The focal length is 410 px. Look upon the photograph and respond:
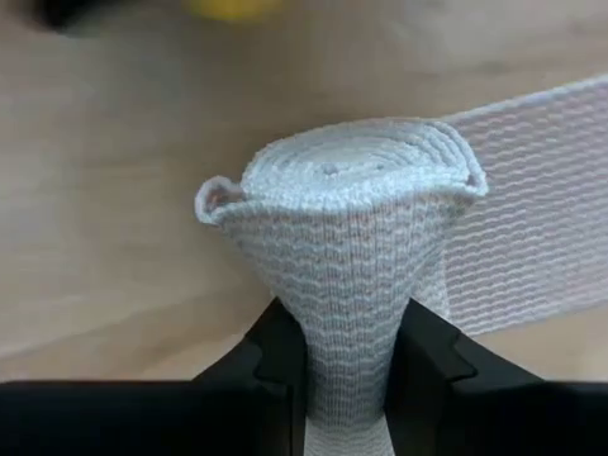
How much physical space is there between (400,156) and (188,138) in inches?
2.01

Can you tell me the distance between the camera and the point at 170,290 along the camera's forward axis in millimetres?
115

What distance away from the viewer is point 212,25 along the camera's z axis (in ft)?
0.302

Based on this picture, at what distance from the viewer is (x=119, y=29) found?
90 mm

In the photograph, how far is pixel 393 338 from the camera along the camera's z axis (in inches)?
3.05

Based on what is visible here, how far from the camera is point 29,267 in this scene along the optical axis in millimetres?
108

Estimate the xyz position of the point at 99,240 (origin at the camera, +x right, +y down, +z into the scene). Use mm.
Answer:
(-54, 3, 107)

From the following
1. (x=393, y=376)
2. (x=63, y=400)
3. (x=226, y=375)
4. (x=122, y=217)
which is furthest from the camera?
(x=122, y=217)

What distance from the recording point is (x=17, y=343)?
11.6 cm

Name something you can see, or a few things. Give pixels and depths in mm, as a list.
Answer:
- small roll [340, 177]: 84 mm

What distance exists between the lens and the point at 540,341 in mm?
135

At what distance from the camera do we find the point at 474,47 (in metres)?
0.099

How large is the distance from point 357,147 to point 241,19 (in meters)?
0.039

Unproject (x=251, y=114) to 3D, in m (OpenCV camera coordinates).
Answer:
(-0.013, -0.027, 0.100)

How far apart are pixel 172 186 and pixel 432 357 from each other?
74mm

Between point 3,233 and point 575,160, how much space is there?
15.4 centimetres

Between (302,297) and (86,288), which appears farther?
(86,288)

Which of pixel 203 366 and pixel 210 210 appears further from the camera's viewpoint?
pixel 203 366
